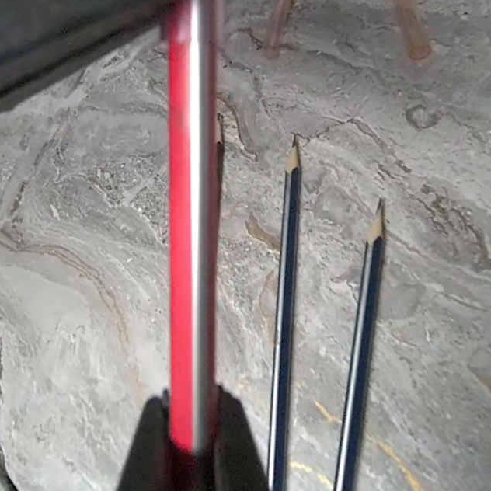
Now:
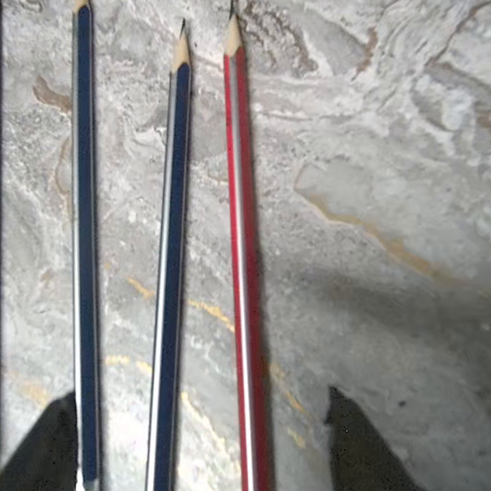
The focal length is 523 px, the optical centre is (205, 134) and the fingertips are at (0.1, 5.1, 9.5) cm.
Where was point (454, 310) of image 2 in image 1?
out of view
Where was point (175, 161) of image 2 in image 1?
[365, 315]
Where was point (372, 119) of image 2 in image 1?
out of view
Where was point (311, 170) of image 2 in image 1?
[483, 354]
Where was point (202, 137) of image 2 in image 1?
[388, 301]
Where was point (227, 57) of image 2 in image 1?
[414, 239]
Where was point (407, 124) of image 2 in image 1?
out of view
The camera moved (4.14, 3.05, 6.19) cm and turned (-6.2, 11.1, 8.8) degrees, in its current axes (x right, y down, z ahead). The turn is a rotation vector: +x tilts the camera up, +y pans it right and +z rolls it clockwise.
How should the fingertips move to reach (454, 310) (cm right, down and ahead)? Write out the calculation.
Match in image 1: out of view, so can't triangulate
Depth ≈ 13.4 cm
Right of the camera ≈ 6.4 cm
Down from the camera ≈ 4.2 cm
Offset = (right, down, depth) − fingertips = (6.4, 4.2, 13.4) − (0.1, 5.1, 9.5) = (6.3, -0.9, 3.9) cm
Between the fingers? no
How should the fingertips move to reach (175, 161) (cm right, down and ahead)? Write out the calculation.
Match in image 1: (365, 315)
Lens distortion: small
Corrected for the turn = (365, 315) rotated by (6.2, -11.1, -8.8) degrees = (276, 231)
Shift in x = 276 − 175 = 101 px
Pixels from centre = 276 − 205 = 71 px
Depth = (focal length × move right − pixels from centre × move ahead) ÷ shift = (523 × 4.14 − 71 × 6.19) ÷ 101 = (2165.22 − 439.49) ÷ 101 = 1725.73 ÷ 101 = 17.1 cm
Right of the camera = (x − centre x) × depth ÷ focal length = (175 − 205) × 17.1 ÷ 523 = -1.0 cm
Down from the camera = (y − centre y) × depth ÷ focal length = (161 − 134) × 17.1 ÷ 523 = 0.9 cm
Offset = (right, down, depth) − fingertips = (-1.0, 0.9, 17.1) − (0.1, 5.1, 9.5) = (-1.1, -4.2, 7.6) cm
Between the fingers? no
